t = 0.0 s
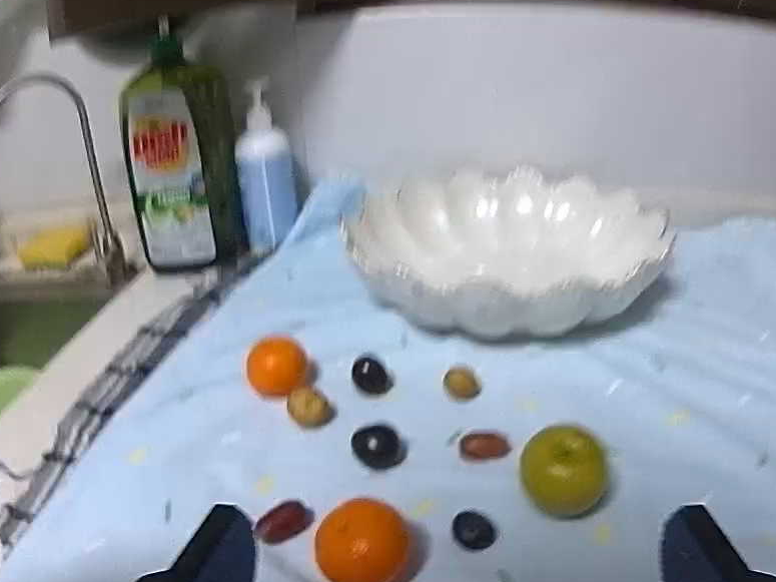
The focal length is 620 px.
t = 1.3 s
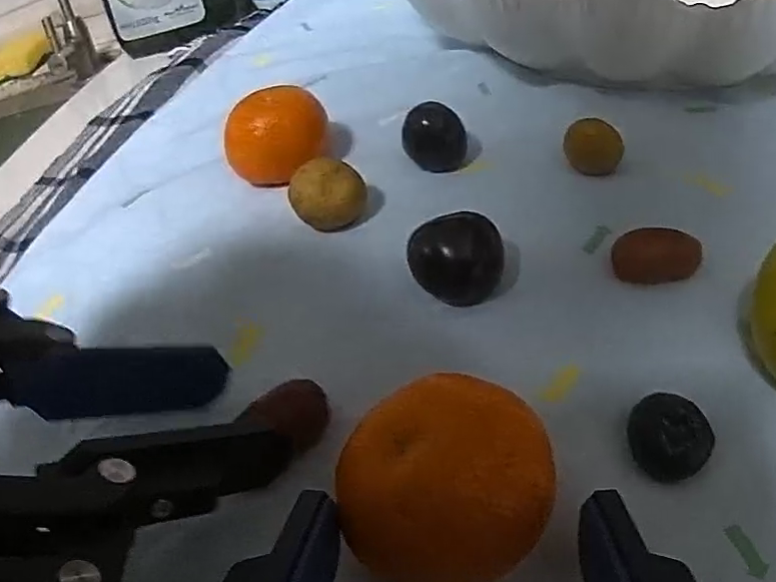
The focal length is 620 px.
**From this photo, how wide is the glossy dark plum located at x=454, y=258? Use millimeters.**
28

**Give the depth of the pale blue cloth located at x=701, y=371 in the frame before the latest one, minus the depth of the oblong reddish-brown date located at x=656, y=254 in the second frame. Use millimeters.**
248

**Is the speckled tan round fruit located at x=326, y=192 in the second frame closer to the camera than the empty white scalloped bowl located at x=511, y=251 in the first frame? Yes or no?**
Yes

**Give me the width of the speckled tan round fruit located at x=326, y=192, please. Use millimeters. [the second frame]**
26

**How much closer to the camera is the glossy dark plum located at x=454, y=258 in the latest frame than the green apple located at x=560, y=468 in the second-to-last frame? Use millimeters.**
124

